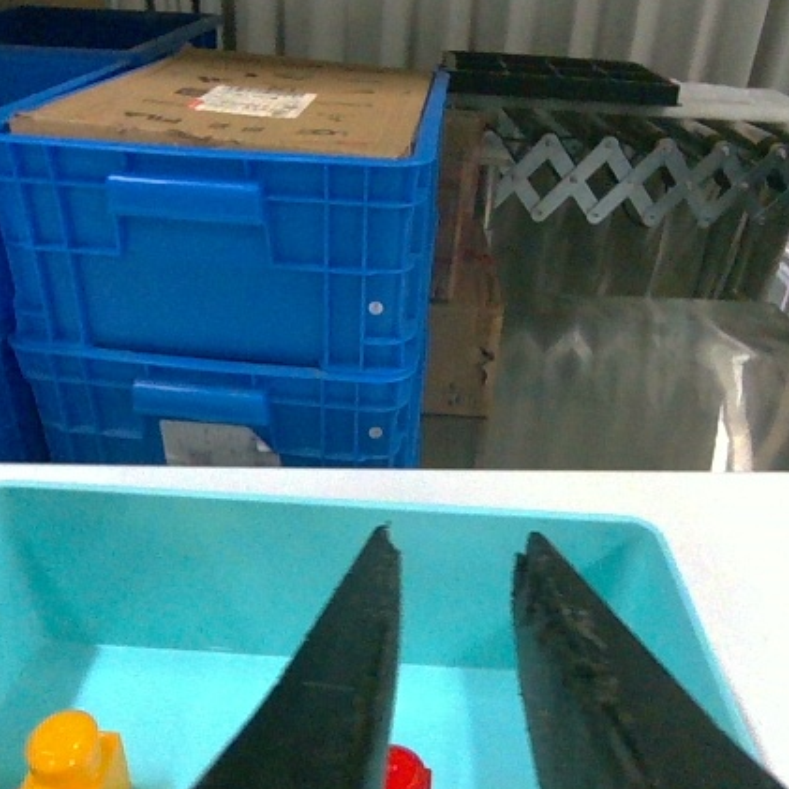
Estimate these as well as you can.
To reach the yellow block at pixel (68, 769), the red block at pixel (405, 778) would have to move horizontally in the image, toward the left.
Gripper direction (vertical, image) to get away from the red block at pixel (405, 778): up.
